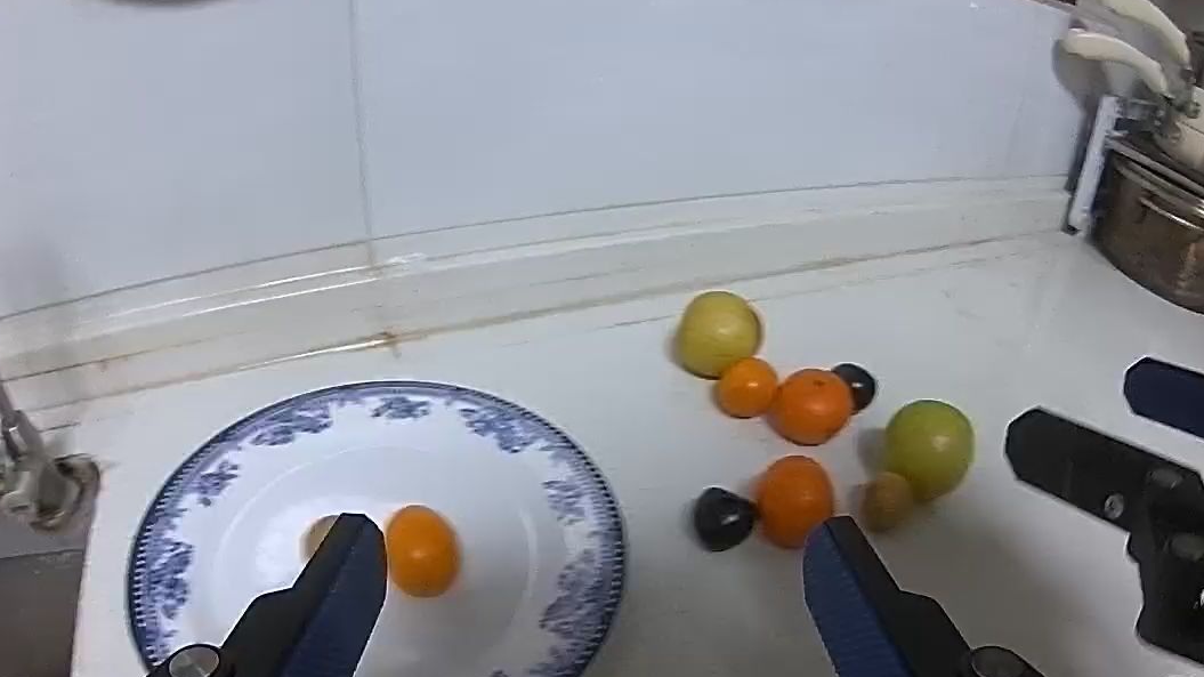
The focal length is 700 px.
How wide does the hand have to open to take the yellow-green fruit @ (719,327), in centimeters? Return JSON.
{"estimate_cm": 5.0}
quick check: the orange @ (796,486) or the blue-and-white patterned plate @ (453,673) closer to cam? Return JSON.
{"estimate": "blue-and-white patterned plate"}
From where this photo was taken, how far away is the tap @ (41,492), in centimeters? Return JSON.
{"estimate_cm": 28.3}
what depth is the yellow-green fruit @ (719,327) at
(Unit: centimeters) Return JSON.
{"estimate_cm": 38.1}
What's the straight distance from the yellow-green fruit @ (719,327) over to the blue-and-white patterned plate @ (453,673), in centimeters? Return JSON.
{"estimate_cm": 23.0}
